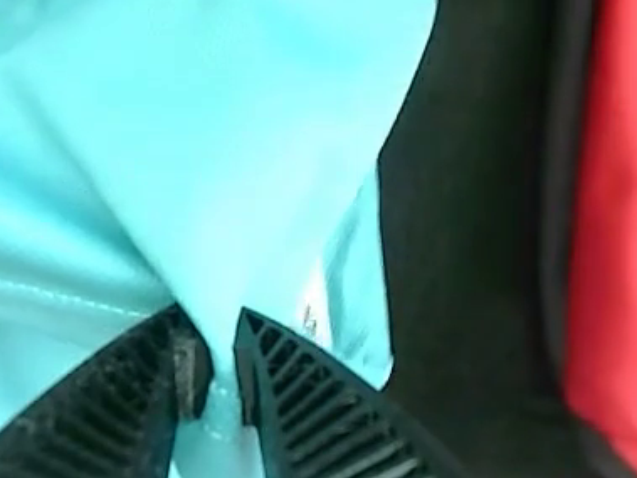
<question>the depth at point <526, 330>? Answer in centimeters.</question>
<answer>24.1</answer>
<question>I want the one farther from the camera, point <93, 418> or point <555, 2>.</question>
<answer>point <555, 2></answer>
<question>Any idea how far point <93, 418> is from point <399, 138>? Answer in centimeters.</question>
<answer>14.4</answer>
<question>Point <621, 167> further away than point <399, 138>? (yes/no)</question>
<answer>no</answer>
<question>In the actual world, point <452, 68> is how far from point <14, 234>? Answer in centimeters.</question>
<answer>13.3</answer>
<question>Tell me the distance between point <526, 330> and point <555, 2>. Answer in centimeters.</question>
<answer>9.7</answer>
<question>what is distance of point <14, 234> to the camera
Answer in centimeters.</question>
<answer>14.2</answer>
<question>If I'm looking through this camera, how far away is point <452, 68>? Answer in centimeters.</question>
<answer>22.0</answer>
